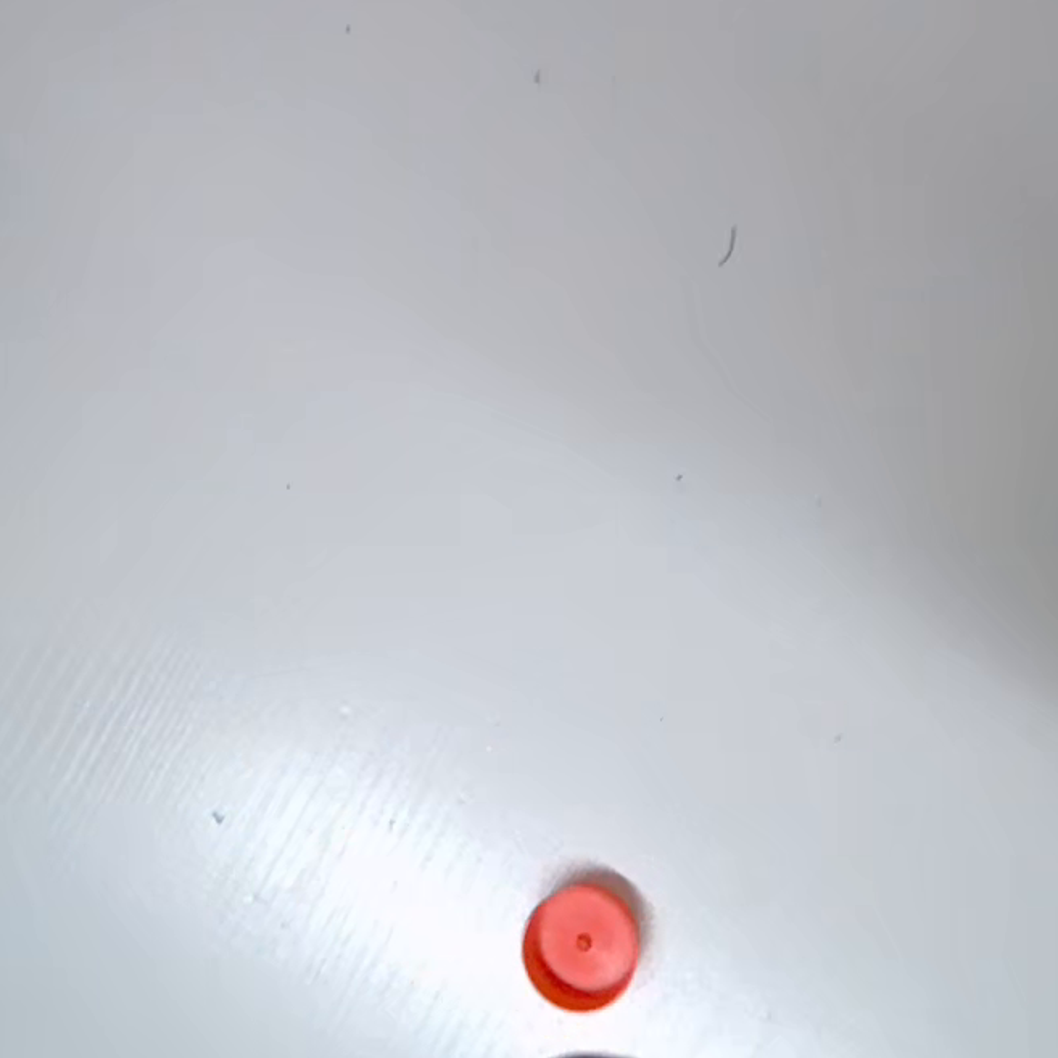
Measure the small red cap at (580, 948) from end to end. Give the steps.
Real size ≈ 2.7 cm
Edges: (539, 990), (627, 902)
Apparent size = √((627 − 539)² + (990 − 902)²) = 124 px
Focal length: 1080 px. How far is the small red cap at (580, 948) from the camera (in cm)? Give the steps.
Distance = focal length × real size / apparent size = 1080 × 2.7 / 124 = 23.5 cm
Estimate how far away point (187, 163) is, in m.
0.257
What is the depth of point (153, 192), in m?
0.258
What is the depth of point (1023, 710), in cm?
22.8
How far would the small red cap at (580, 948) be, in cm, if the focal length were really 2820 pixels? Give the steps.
Distance = focal length × real size / apparent size = 2820 × 2.7 / 124 = 61.4 cm
